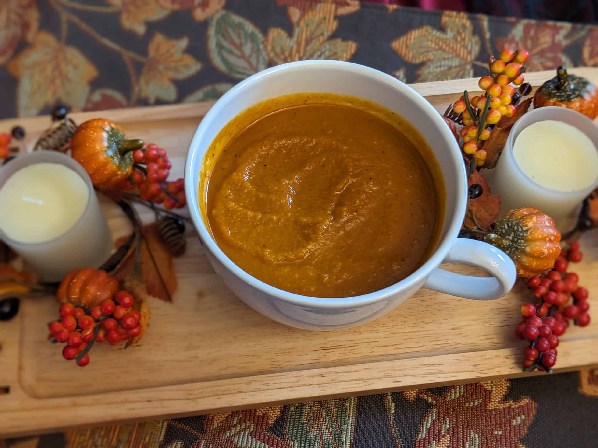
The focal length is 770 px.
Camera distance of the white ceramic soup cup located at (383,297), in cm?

30.2 cm.

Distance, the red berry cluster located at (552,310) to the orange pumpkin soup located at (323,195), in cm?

12.3 cm.

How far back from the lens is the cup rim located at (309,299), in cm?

30.1 cm.

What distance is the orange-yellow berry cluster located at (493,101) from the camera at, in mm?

356 mm.

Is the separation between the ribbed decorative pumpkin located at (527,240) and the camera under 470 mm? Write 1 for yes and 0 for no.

1

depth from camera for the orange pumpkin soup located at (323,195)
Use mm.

347 mm.

